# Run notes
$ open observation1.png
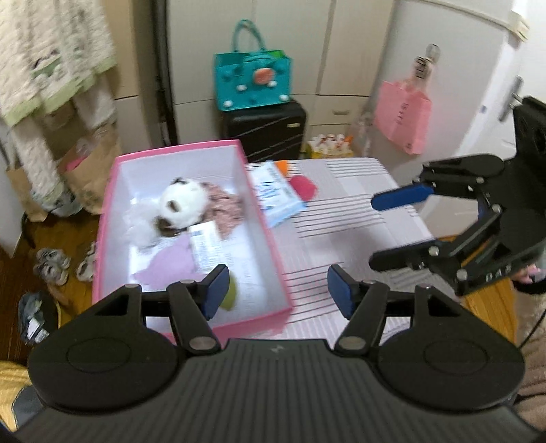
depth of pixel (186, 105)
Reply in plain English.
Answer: Around 100.8 cm.
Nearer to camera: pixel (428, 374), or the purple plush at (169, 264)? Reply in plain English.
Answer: Pixel (428, 374) is closer to the camera.
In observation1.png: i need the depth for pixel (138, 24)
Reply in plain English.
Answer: I'd estimate 77.2 cm.
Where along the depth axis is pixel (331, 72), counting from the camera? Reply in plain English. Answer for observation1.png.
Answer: 110.1 cm or so.
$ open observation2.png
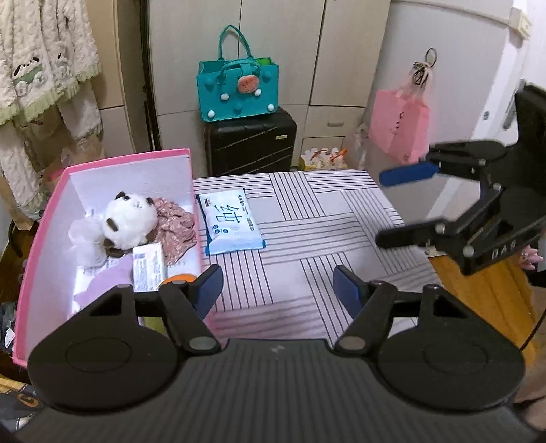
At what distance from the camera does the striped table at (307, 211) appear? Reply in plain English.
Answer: Looks like 43.2 cm.
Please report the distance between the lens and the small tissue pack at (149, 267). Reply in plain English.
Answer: Roughly 28.6 cm.
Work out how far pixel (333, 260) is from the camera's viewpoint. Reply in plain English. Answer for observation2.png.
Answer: Its depth is about 36.4 cm.
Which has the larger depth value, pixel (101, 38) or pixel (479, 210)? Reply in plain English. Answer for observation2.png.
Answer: Looks like pixel (101, 38).
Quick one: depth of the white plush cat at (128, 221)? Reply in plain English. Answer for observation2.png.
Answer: The depth is 28.1 cm.
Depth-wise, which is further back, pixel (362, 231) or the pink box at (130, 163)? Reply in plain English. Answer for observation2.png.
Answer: Probably pixel (362, 231).
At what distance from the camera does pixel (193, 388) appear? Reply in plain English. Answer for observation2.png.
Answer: Around 4.1 cm.
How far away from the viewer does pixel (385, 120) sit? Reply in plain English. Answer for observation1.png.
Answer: Maybe 108.6 cm.
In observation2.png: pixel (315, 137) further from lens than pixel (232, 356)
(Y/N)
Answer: Y
